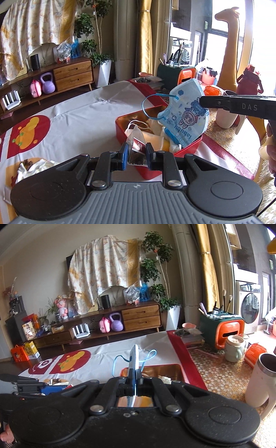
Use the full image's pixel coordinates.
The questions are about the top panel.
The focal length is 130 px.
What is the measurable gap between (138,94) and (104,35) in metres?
1.53

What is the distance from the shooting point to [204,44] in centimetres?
238.8

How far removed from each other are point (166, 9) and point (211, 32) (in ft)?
5.25

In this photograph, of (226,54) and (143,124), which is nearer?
(143,124)

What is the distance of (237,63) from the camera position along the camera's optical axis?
0.80 meters

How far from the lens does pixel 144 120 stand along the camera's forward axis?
0.43m

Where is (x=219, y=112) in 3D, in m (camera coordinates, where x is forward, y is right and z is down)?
(0.436, 0.327, -0.009)

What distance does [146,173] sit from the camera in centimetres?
26.1

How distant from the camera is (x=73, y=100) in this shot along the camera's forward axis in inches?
22.39

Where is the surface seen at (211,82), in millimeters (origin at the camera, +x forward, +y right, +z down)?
(2350, 1583, -685)

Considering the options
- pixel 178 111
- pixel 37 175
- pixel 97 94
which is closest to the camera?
pixel 37 175

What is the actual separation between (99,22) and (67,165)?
1925mm

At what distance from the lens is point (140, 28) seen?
4.641ft

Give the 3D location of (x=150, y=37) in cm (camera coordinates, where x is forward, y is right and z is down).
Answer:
(151.8, 18.4, -103.7)

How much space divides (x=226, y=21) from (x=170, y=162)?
125.9 centimetres

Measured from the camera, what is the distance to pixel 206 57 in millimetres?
2562

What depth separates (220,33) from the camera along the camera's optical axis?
196.0cm

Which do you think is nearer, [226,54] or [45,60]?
[226,54]

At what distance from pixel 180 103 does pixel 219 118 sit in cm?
33.7

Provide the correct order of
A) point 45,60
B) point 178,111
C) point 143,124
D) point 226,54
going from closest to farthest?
point 178,111 → point 143,124 → point 226,54 → point 45,60

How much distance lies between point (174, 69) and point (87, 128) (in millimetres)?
464

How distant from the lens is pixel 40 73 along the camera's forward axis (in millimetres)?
1197

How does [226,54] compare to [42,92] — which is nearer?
[226,54]
